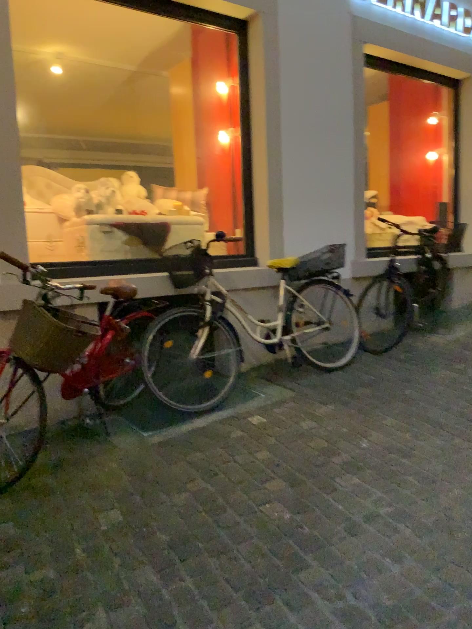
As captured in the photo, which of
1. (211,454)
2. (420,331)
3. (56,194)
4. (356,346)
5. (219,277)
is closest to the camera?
(211,454)

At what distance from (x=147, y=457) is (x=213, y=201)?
2.75 m

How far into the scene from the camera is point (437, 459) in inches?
101

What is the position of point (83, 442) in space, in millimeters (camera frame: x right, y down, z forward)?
(-855, 761, 2943)

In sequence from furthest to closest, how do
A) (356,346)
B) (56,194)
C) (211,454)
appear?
(356,346) → (56,194) → (211,454)

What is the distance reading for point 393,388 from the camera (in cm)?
351

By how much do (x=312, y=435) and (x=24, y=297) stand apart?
65.6 inches

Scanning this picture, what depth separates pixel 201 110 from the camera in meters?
4.78

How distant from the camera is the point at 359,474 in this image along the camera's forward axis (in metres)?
2.45

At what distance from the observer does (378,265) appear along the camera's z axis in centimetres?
469

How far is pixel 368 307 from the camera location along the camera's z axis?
4559mm

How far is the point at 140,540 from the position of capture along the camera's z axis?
2.07m

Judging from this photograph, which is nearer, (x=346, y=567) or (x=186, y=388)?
(x=346, y=567)

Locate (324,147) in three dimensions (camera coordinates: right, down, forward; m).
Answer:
(0.77, -1.37, 4.46)

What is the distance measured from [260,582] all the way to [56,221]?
248 centimetres

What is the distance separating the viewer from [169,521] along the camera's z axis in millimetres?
2184

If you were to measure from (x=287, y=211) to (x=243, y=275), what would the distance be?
0.70 meters

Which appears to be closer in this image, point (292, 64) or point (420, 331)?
point (292, 64)

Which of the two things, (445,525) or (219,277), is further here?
(219,277)

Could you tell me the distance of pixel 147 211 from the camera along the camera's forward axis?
153 inches

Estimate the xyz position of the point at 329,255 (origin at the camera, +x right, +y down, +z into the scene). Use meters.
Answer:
(0.70, -0.38, 3.83)

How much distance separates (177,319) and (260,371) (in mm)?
896

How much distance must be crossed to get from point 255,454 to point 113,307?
152 cm
